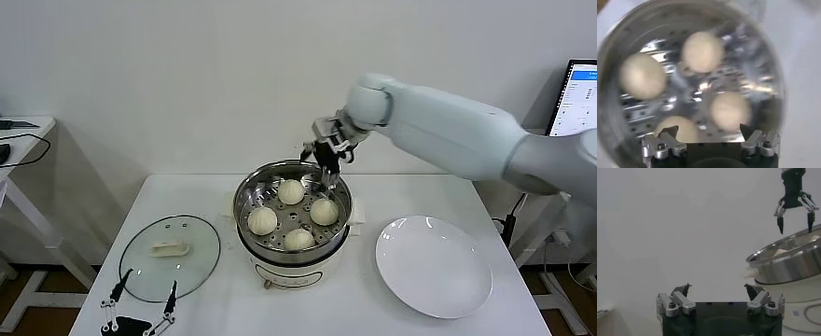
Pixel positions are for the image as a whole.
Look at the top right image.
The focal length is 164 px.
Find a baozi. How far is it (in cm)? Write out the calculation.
Position in the image: (703, 51)
Endpoints: (687, 67), (717, 38)
Size in the image = √((717 - 687)² + (67 - 38)²) = 42 px
True size ≈ 7.4 cm
Depth = focal length · true size / size in the image = 164 · 7.4 / 42 = 28.9 cm
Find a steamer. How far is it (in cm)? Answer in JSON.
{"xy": [601, 73], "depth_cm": 21.4}
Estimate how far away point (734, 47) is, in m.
0.330
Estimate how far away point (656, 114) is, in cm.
28.4
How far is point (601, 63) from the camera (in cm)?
21.0
